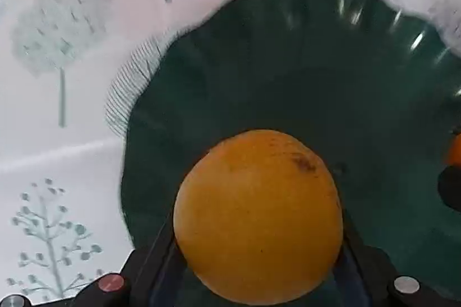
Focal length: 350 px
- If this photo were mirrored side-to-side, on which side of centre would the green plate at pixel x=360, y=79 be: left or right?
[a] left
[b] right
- a
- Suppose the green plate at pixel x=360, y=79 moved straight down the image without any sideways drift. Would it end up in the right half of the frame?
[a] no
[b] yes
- b
